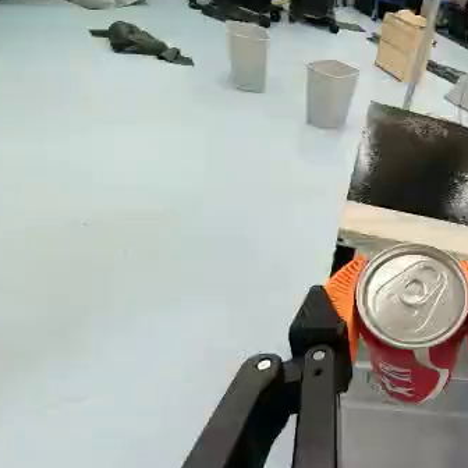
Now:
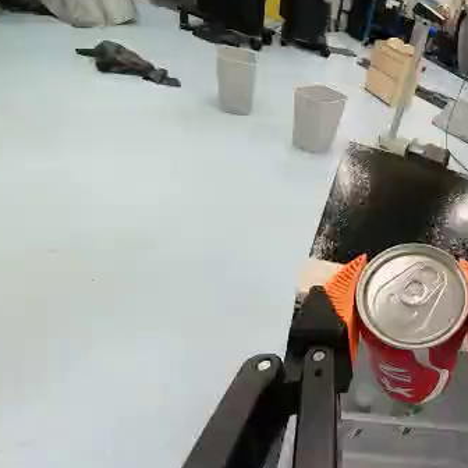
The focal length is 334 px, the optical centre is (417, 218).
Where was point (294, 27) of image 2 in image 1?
[302, 2]
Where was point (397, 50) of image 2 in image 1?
[408, 23]
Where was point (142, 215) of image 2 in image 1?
[167, 190]
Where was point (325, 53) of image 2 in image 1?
[334, 29]
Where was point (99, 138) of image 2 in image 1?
[120, 117]
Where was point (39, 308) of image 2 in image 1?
[77, 277]
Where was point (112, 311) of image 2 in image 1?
[145, 279]
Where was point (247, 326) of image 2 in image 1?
[273, 293]
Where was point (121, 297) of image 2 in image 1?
[153, 266]
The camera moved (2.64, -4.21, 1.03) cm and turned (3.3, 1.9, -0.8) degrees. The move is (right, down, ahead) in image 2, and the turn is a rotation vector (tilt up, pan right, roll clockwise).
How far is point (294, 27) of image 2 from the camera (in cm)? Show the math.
Same point in image 1: (302, 2)
Lens distortion: small
With the camera's turn undone = (302, 2) rotated by (-3.3, -1.9, 0.8) degrees = (297, 24)
Parallax in x = 297 - 294 = 3 px, too small to triangulate
Estimated depth ≈ 440.2 cm
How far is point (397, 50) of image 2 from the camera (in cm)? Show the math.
Same point in image 1: (408, 23)
Lens distortion: small
With the camera's turn undone = (408, 23) rotated by (-3.3, -1.9, 0.8) degrees = (400, 48)
Parallax in x = 400 - 397 = 3 px, too small to triangulate
Estimated depth ≈ 338.9 cm
